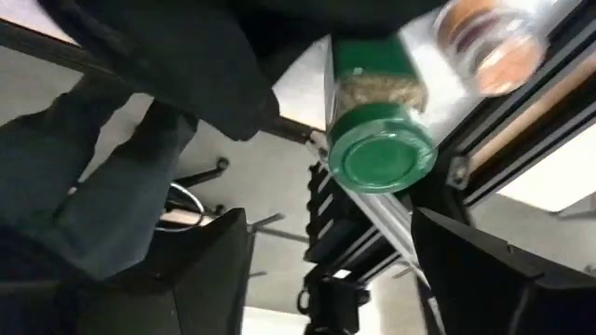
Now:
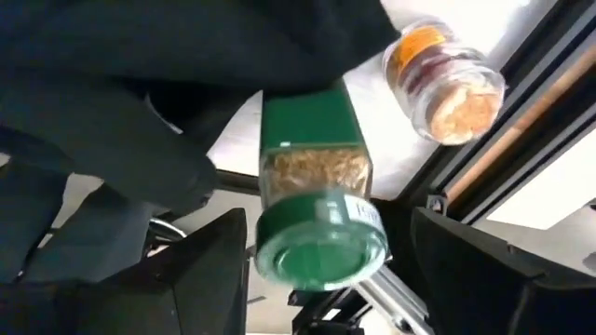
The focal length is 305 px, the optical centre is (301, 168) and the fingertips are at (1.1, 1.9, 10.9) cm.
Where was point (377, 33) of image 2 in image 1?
out of view
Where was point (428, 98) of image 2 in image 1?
[476, 52]
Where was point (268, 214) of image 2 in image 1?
[344, 120]
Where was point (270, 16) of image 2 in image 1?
out of view
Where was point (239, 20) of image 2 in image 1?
out of view
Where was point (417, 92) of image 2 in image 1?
[466, 48]
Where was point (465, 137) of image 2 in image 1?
[503, 87]
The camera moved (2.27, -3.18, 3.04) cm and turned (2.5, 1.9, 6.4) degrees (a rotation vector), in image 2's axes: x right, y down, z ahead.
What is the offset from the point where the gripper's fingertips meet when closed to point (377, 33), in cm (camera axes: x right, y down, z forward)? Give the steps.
Match in image 1: out of view, so can't triangulate
Depth: about 11.2 cm
Right of the camera = (x - centre x) * depth / focal length = (377 - 301) * 11.2 / 305 = 2.8 cm
Down from the camera = (y - centre y) * depth / focal length = (33 - 168) * 11.2 / 305 = -5.0 cm
Offset = (right, down, depth) - fingertips = (2.8, -5.0, 11.2) - (1.1, 1.9, 10.9) = (1.7, -6.9, 0.3) cm
Between the fingers? no
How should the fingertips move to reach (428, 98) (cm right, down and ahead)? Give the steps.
Match in image 1: (476, 52)
Lens distortion: small
Corrected for the turn = (476, 52) rotated by (-2.5, -1.9, -6.4) degrees = (447, 51)
Disparity in y = 51 - 98 = -47 px
Pixels from centre = 51 - 168 = -117 px
Depth = (focal length * move down - pixels from centre * move ahead) / disparity = (305 * (-3.18) - (-117) * 3.04) / (-47) = (-969.9 - (-355.68)) / (-47) = -614.22 / (-47) = 13.1 cm
Right of the camera = (x - centre x) * depth / focal length = (428 - 301) * 13.1 / 305 = 5.5 cm
Down from the camera = (y - centre y) * depth / focal length = (98 - 168) * 13.1 / 305 = -3.0 cm
Offset = (right, down, depth) - fingertips = (5.5, -3.0, 13.1) - (1.1, 1.9, 10.9) = (4.4, -4.9, 2.2) cm
Between the fingers? no
